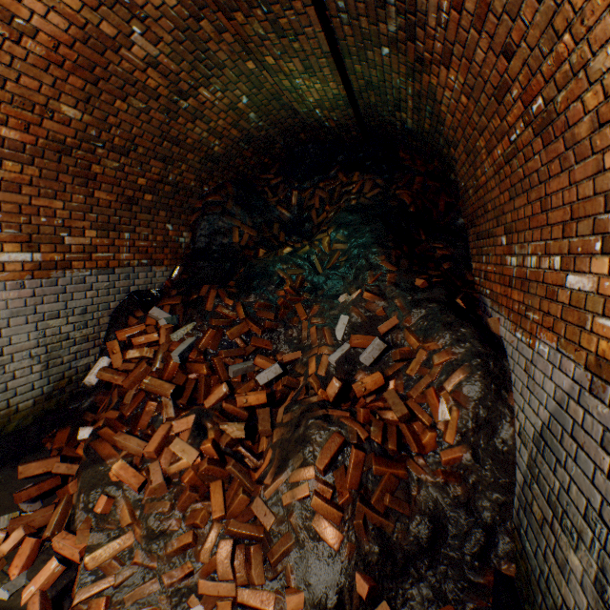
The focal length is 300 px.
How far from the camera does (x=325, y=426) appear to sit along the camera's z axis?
2596 millimetres

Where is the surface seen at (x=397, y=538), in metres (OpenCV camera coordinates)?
(0.69, 1.74, 2.28)

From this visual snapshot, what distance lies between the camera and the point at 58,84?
271 cm

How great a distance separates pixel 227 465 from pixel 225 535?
1.75ft

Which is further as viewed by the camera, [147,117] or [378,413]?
[147,117]

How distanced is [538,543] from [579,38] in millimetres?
2580

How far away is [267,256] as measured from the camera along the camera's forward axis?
474 centimetres

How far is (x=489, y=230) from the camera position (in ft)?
10.9

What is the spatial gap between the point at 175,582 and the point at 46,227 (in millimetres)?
3494

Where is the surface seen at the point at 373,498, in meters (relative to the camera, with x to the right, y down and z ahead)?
(0.53, 1.50, 2.38)

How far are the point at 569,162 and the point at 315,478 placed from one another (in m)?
2.57

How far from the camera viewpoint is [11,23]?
223 cm

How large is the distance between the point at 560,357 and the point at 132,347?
398 centimetres

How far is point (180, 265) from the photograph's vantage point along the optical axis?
507cm

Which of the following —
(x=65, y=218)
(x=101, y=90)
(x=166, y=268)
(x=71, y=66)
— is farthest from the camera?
(x=166, y=268)

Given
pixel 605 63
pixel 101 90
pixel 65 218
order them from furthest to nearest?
pixel 65 218 > pixel 101 90 > pixel 605 63

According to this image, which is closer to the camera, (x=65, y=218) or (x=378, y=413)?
(x=378, y=413)

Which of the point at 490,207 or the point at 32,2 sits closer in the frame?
the point at 32,2

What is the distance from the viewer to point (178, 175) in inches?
178

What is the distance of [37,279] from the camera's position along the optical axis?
10.5ft

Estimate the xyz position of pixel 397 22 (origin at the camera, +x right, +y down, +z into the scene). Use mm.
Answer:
(750, -2282, 2463)

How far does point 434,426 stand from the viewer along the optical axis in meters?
2.72

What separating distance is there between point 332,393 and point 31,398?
3.24 metres
